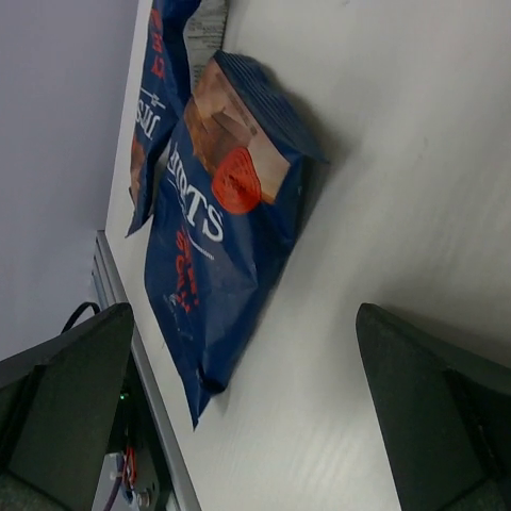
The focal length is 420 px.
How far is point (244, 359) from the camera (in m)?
0.230
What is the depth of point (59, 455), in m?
0.094
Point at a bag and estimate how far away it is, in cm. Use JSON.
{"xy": [240, 146], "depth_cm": 17.1}
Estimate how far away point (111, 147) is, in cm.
55.9
